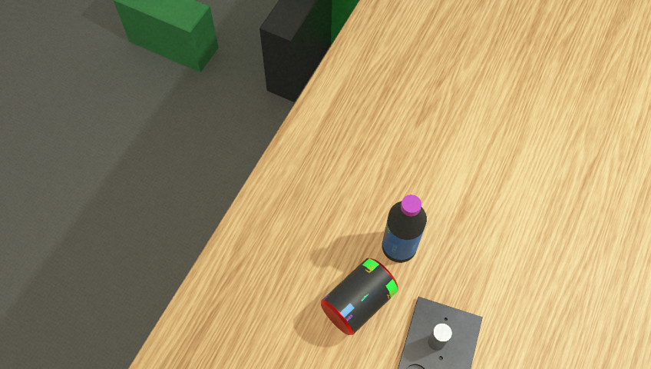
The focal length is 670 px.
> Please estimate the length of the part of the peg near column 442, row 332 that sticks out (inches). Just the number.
2
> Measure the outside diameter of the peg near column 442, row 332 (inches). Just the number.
1
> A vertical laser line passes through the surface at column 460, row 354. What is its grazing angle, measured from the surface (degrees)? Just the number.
90
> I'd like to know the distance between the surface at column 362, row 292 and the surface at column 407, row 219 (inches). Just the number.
5
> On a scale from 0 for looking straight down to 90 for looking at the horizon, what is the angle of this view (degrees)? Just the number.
27
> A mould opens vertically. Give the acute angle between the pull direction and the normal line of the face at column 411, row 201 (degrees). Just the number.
0
